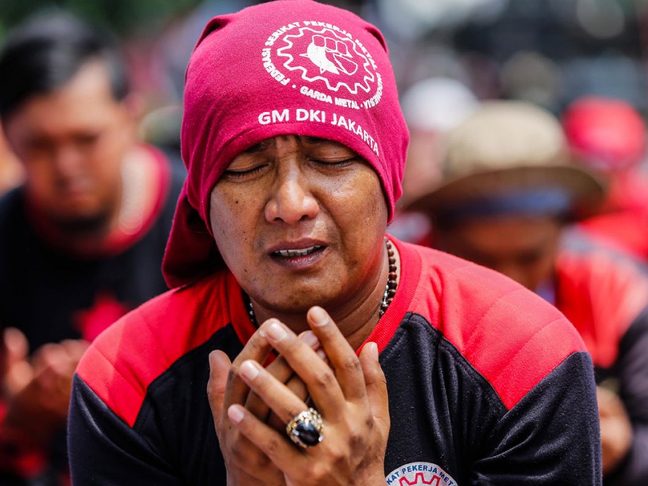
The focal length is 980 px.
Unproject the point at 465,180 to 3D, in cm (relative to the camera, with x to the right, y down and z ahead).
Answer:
(51, -23, 354)

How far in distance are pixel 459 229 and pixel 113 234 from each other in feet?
4.56

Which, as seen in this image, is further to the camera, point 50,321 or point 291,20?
point 50,321

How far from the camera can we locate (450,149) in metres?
3.93

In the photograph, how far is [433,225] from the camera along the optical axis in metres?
3.75

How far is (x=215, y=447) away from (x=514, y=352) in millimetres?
654

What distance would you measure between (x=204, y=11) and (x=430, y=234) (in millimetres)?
11501

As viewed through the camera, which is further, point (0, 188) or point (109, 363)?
point (0, 188)

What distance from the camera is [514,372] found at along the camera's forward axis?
197cm

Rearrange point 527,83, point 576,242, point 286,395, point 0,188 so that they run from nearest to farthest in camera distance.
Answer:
1. point 286,395
2. point 576,242
3. point 0,188
4. point 527,83

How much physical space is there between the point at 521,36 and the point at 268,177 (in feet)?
46.5

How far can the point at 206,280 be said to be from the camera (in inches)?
90.8

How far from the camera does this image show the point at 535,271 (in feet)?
11.1

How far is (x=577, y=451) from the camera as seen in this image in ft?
6.40

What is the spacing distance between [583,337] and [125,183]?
1.95 meters

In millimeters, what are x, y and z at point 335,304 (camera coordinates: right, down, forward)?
(24, 127, 2029)

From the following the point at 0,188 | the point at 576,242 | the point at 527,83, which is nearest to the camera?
the point at 576,242

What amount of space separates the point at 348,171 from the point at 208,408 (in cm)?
60

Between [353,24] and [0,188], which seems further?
[0,188]

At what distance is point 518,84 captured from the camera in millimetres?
13892

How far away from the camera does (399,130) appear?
2052 millimetres

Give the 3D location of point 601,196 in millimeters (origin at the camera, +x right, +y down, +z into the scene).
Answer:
(1079, -181, 3796)

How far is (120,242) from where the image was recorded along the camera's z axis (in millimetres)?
3922
